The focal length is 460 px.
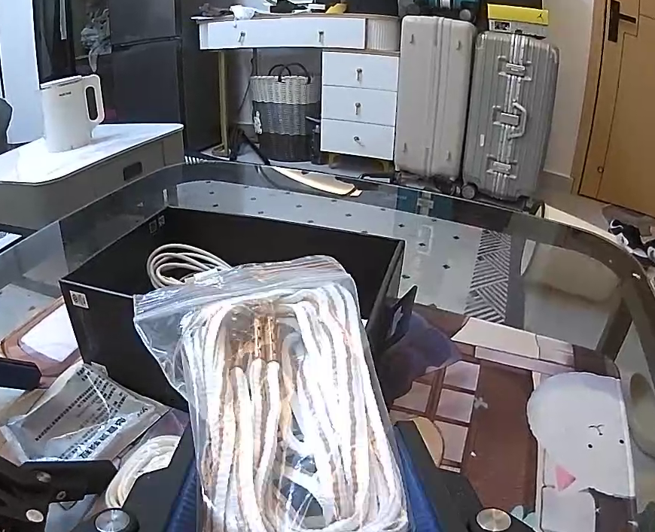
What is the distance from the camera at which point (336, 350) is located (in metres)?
0.127

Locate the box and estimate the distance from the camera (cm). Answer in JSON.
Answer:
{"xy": [117, 332], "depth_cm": 23.0}

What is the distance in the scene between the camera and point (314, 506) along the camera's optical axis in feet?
0.296

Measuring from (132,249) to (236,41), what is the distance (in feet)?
6.651

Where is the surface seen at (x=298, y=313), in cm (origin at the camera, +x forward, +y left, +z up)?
(13.9, 0.9, -1.4)

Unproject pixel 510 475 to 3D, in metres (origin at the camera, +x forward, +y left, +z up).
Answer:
(0.217, -0.101, -0.110)

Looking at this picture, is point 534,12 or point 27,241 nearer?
point 27,241

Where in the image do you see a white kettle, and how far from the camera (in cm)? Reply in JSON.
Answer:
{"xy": [71, 111], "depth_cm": 117.9}

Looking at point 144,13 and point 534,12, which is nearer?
point 534,12

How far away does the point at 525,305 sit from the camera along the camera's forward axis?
1.232 ft

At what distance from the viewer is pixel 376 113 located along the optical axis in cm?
195.2

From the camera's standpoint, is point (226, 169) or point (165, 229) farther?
point (226, 169)

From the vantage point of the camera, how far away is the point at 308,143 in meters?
2.185

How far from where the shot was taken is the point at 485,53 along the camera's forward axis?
5.362ft

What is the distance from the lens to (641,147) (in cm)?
191.3

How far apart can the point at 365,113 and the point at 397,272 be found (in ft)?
6.020

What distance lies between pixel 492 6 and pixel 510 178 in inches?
29.37

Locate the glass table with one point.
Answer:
(543, 250)

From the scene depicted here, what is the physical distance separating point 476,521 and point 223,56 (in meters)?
2.504

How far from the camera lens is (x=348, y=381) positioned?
4.65 inches
